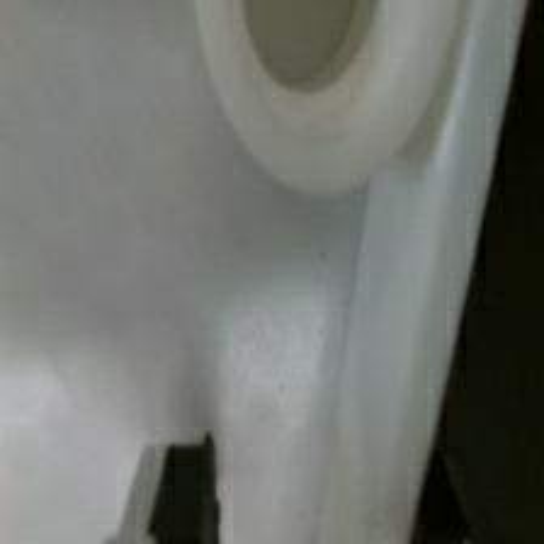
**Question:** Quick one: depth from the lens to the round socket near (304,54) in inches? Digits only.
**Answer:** 2.8

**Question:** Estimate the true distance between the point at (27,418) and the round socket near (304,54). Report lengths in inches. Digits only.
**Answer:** 2.9

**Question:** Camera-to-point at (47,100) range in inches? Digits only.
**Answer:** 2.8

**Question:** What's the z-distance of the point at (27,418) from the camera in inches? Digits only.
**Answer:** 3.3

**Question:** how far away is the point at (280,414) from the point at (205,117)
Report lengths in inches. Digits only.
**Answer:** 1.6

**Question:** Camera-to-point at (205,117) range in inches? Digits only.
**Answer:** 2.9

